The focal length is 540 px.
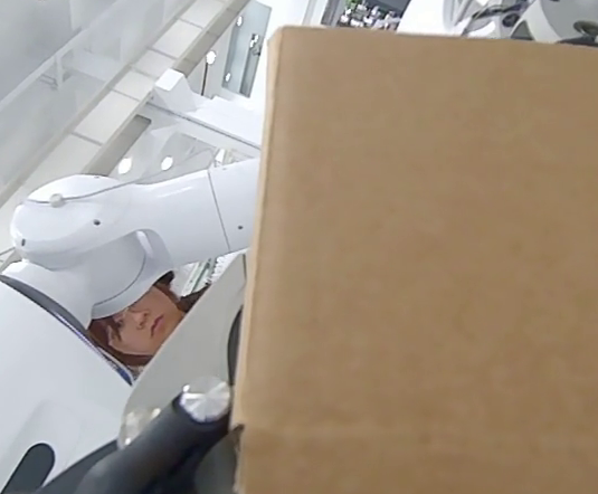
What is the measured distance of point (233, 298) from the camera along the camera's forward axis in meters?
0.11

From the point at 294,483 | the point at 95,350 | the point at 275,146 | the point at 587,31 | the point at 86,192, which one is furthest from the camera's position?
the point at 86,192

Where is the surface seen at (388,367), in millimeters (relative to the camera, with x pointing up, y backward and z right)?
(-15, -66, 11)

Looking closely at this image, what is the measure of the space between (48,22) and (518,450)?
246.55 inches

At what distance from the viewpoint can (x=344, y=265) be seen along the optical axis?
73 millimetres

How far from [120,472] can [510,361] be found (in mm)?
54

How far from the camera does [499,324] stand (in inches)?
2.74

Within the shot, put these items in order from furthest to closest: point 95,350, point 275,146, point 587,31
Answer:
point 95,350, point 587,31, point 275,146

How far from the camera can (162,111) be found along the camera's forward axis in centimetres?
613.1

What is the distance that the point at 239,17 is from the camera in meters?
6.59

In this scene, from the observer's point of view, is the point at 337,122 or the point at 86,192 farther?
the point at 86,192

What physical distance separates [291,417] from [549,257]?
0.04 meters

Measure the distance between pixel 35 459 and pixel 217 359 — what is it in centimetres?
32.8

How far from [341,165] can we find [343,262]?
0.69 inches

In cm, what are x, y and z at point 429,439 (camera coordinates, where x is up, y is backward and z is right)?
(-2.3, -6.2, 1.5)

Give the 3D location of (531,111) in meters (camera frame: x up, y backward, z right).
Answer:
(0.024, -0.092, 0.040)

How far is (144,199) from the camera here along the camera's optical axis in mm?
523

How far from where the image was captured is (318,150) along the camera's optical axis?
85 mm

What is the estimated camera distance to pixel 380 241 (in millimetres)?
76

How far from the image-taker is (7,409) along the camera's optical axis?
0.34 m

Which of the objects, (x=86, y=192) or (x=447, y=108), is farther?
(x=86, y=192)

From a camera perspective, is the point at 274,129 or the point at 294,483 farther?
the point at 274,129

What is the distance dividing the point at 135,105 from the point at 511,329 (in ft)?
21.00
